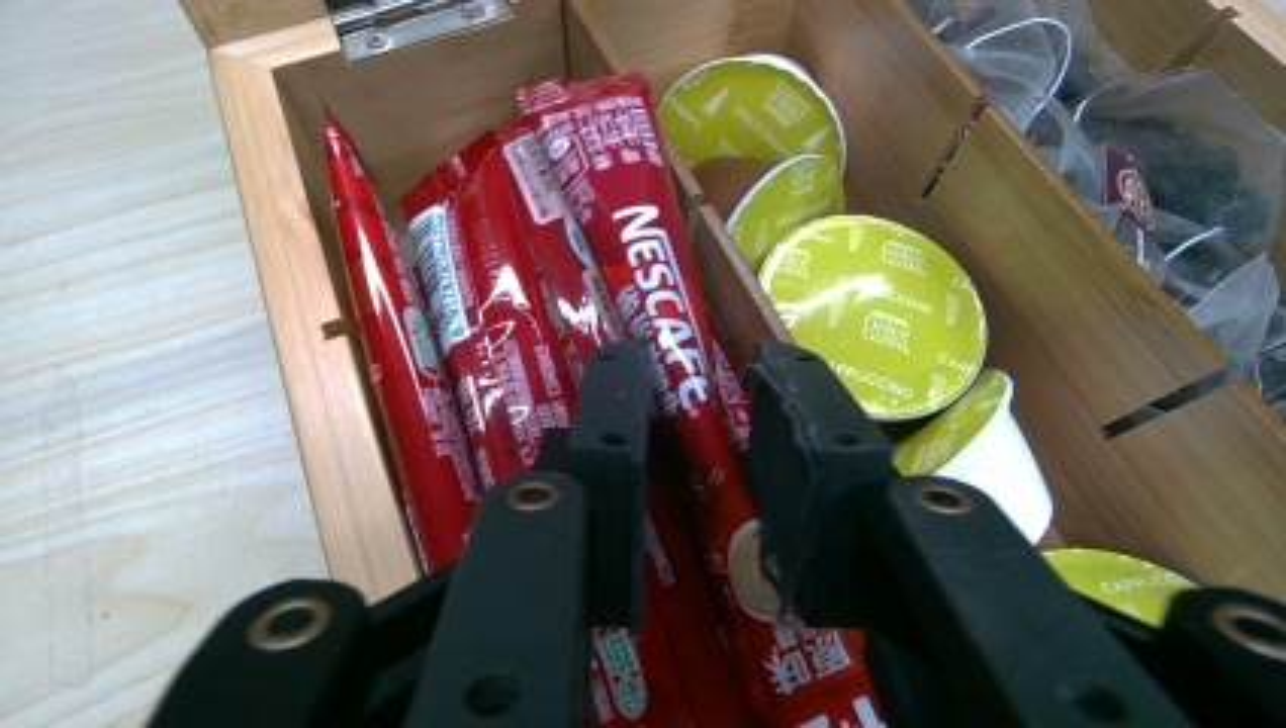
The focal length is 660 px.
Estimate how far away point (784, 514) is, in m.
0.077
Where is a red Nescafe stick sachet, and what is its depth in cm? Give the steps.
Position in the image: (414, 389)
Edge pixels: (365, 348), (427, 331)
Apparent size = sqrt((427 - 365)^2 + (348 - 331)^2) = 64 px
Actual size: about 1.0 cm
Depth = focal length * actual size / apparent size = 660 * 1.0 / 64 = 10.3 cm
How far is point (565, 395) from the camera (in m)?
0.107
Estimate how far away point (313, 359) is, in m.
0.111
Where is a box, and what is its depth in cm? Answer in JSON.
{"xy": [1166, 483], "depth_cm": 13.2}
